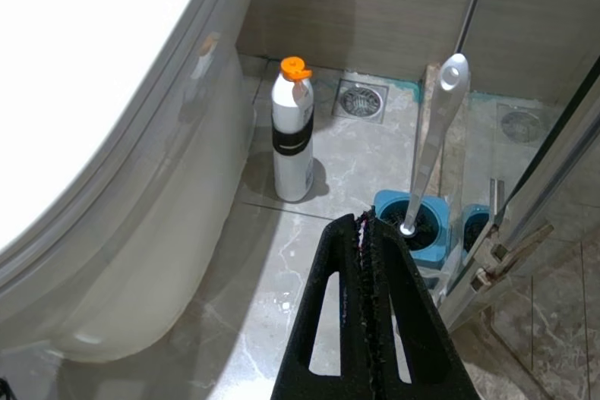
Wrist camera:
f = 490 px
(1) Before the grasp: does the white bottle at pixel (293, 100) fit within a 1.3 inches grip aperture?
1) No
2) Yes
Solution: 1
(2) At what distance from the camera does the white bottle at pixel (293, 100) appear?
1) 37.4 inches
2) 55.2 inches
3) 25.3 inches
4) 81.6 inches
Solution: 3
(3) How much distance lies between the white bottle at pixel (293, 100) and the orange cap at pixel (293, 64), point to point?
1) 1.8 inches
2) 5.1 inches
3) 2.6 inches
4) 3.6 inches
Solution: 1
